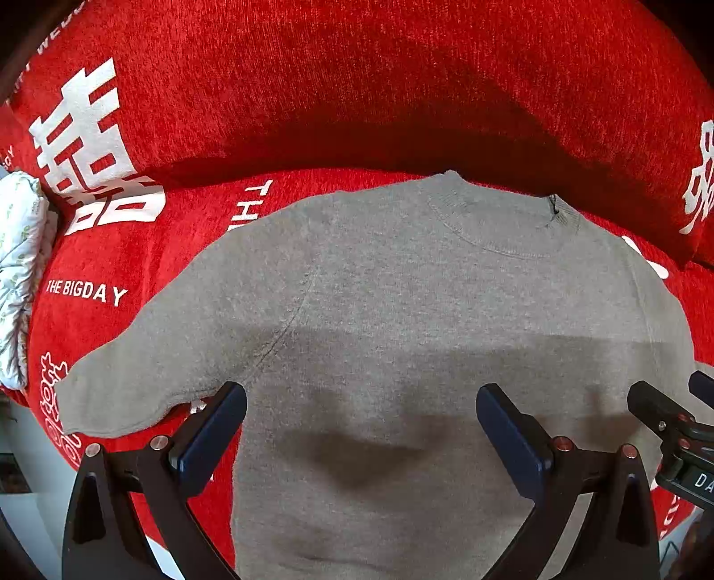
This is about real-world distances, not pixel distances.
How far would I have to move to get from the spot at pixel (483, 343) to the spot at pixel (310, 297) in a straight line? Answer: Approximately 0.123 m
Need to know the nearer one: the spot at pixel (460, 378) or the spot at pixel (310, 297). Answer: The spot at pixel (460, 378)
Can you tell how far the spot at pixel (483, 343) is from the camera? Answer: Approximately 0.167 m
Estimate how far the spot at pixel (317, 352) lies from the spot at pixel (370, 356) in the physical scene. Answer: Approximately 0.035 m
The spot at pixel (250, 116) is how far from the spot at pixel (460, 378)? Answer: Approximately 0.268 m
How far back from the lens is the spot at pixel (370, 356)? Answer: Approximately 0.171 m
